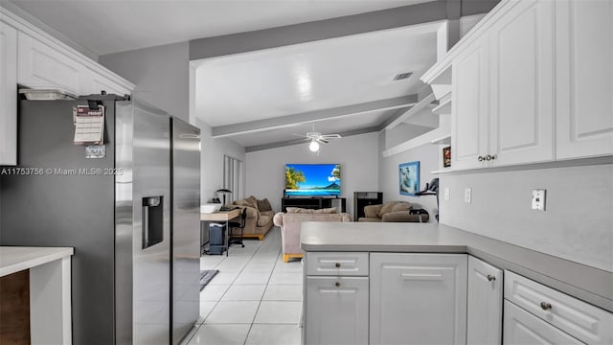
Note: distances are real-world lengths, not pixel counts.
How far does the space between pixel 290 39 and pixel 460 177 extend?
1.96 metres

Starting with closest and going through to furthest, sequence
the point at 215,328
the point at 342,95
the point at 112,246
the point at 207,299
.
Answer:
the point at 112,246
the point at 215,328
the point at 207,299
the point at 342,95

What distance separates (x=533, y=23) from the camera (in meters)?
1.32

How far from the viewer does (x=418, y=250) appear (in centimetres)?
165

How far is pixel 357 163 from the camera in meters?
9.47

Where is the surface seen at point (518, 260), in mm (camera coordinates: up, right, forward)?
(-400, 968, 1320)

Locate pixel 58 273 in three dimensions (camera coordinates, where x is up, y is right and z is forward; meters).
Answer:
(-0.56, -1.36, 1.59)

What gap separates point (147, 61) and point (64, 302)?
2188mm

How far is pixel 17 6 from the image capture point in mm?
2010

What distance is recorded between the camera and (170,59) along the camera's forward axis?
9.31 feet

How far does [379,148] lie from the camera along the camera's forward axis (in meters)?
9.34

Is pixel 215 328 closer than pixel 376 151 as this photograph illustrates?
Yes

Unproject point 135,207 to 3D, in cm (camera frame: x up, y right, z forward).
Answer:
(-21, -101, 170)

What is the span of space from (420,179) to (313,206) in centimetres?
380

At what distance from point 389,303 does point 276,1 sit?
2355mm

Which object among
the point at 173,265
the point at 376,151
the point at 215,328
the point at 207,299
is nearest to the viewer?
the point at 173,265

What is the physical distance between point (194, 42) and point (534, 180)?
2.96 m

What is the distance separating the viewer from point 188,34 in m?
2.71

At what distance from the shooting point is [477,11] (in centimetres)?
241

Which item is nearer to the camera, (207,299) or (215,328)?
(215,328)

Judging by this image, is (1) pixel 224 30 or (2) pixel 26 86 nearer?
(2) pixel 26 86

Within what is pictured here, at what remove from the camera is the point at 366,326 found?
65.0 inches

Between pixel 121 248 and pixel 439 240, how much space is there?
74.7 inches
